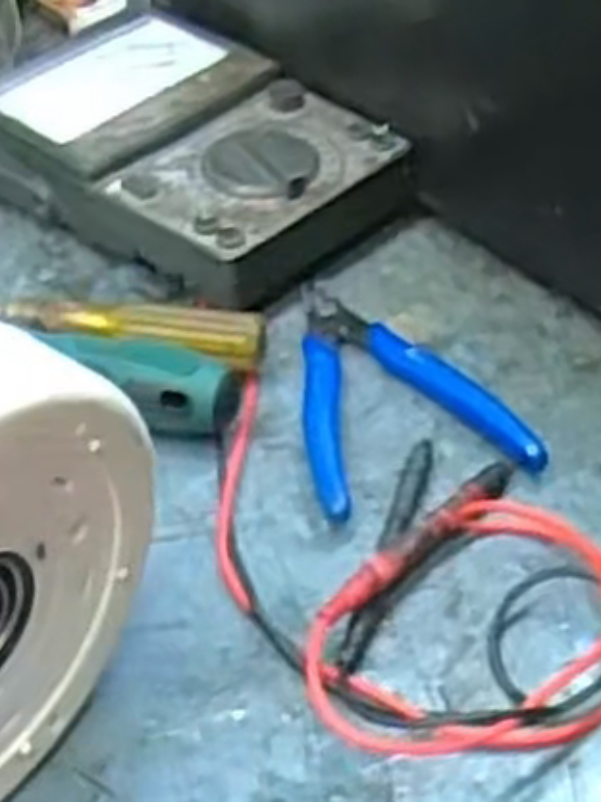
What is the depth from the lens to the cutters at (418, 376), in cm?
52.6
